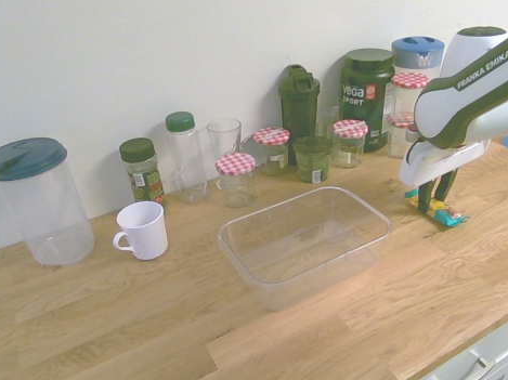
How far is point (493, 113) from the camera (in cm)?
56.6
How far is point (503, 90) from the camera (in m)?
0.479
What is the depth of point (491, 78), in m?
0.490
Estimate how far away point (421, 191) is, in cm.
81.7
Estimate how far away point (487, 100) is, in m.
0.500
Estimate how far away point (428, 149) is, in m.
0.714
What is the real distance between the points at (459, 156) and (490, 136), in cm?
18.0
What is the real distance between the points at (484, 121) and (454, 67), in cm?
12.6
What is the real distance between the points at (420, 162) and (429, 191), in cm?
10.4
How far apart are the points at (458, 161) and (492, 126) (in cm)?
21.1
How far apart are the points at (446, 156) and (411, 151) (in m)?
0.090
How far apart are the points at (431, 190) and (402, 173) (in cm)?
9.4
